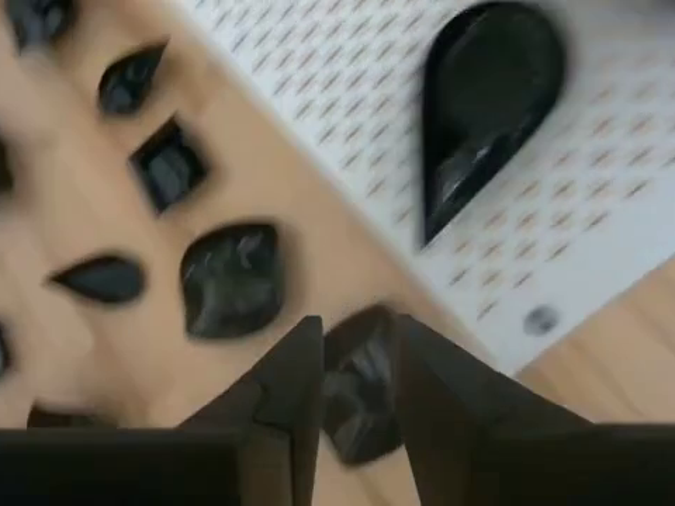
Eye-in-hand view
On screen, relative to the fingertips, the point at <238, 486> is lower.
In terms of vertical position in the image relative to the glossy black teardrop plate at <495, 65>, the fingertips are further down.
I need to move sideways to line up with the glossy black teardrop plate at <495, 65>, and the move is 5.3 centimetres to the right.
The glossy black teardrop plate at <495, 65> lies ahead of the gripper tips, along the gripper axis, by 7.9 centimetres.
